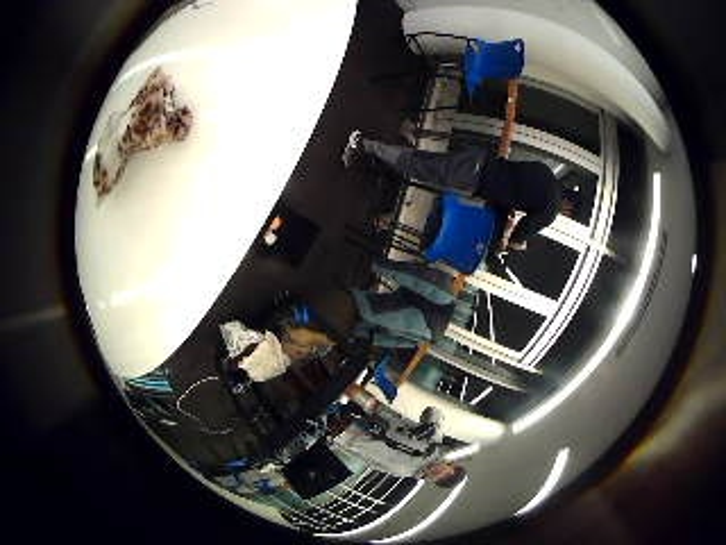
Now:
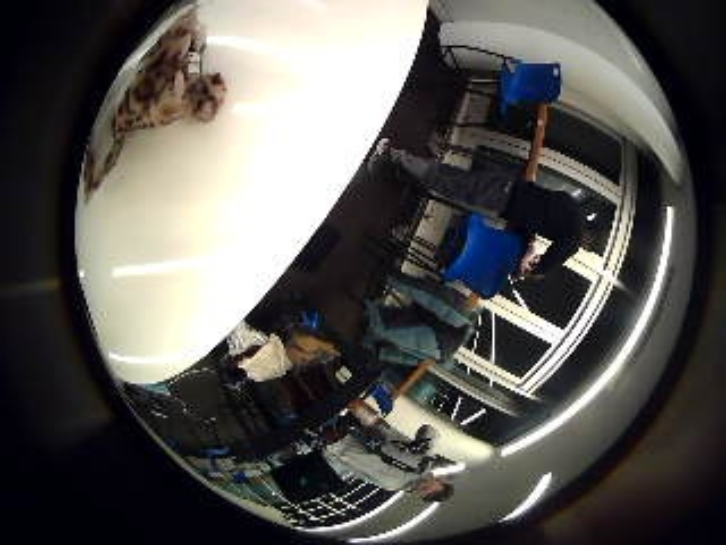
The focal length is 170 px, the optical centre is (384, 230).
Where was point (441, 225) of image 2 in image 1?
[423, 211]
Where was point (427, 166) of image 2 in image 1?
[399, 153]
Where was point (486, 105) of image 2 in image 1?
[457, 88]
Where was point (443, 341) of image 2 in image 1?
[432, 321]
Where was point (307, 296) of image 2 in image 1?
[296, 291]
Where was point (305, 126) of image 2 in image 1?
[250, 130]
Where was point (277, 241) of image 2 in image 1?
[240, 221]
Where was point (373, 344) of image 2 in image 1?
[366, 331]
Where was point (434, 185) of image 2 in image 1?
[408, 170]
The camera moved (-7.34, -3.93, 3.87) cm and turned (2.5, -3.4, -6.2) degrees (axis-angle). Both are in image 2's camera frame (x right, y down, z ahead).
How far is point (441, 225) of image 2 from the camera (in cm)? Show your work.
In image 1: (423, 211)
Lens distortion: small
With the camera's turn undone = (423, 211) rotated by (-2.5, 3.4, 6.2) degrees = (435, 223)
Shift in x = 435 - 441 = -6 px, too small to triangulate
Estimated depth ≈ 233.7 cm
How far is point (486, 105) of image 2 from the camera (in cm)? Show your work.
In image 1: (457, 88)
Lens distortion: too large to triangulate
Estimated depth ≈ 185.2 cm
